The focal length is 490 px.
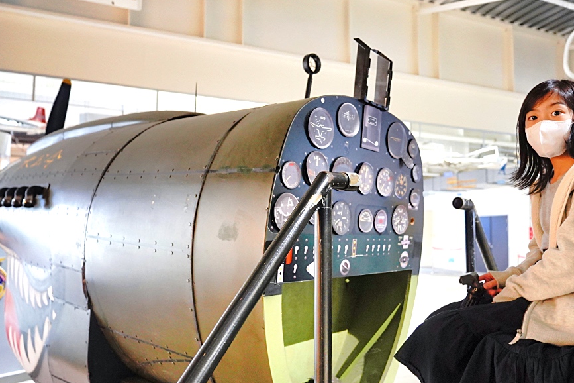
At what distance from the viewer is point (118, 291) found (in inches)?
95.3

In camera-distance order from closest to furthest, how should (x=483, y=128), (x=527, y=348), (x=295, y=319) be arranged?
(x=527, y=348) < (x=295, y=319) < (x=483, y=128)

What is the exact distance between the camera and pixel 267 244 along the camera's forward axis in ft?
5.96

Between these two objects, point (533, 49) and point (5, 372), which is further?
point (533, 49)

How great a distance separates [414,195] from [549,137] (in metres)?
1.06

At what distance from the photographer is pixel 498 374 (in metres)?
1.41

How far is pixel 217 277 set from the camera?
1957 millimetres

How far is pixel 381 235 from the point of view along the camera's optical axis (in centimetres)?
250

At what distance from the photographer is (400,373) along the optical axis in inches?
226

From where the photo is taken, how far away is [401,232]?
2.62m

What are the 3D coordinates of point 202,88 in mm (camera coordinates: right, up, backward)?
(-979, 1199, -5906)

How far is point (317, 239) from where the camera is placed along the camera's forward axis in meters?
1.55

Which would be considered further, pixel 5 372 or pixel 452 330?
pixel 5 372

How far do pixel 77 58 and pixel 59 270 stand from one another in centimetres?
336

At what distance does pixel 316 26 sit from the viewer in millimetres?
6389

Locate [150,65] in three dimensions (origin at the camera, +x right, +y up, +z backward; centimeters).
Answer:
(-152, 141, -573)

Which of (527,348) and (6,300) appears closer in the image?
(527,348)

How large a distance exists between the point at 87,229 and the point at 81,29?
144 inches

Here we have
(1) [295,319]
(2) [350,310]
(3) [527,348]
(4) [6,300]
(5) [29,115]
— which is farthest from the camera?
(5) [29,115]

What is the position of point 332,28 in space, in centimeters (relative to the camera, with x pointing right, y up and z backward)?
(60, 211, -646)

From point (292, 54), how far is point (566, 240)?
17.1 ft

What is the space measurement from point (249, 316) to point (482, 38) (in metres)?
6.89

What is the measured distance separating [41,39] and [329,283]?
5059mm
